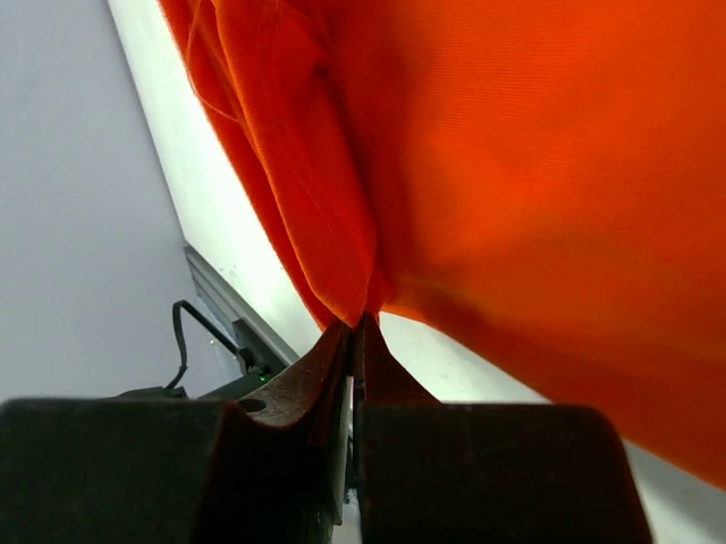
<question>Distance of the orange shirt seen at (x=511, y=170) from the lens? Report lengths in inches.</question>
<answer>4.1 in or so.</answer>
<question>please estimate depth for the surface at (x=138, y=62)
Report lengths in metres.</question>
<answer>Its depth is about 0.439 m.</answer>
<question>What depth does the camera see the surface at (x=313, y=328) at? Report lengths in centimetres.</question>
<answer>The surface at (x=313, y=328) sits about 27.7 cm away.</answer>
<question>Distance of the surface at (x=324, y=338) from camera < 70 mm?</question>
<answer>No</answer>
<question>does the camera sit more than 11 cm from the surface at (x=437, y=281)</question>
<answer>Yes</answer>
